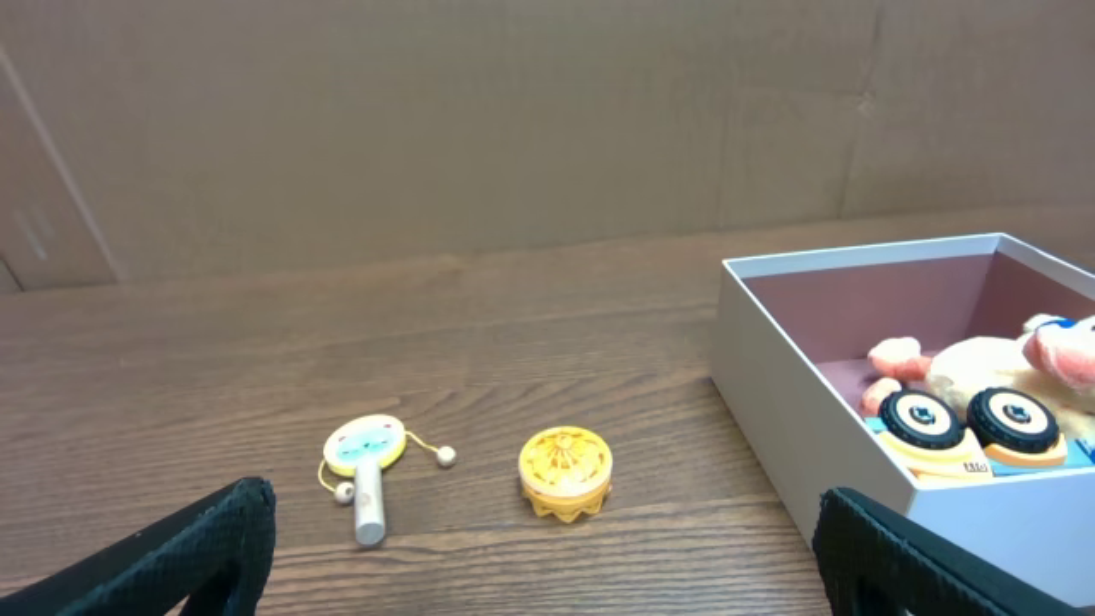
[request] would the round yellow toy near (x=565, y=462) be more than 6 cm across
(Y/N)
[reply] N
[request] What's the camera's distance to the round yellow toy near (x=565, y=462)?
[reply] 305 mm
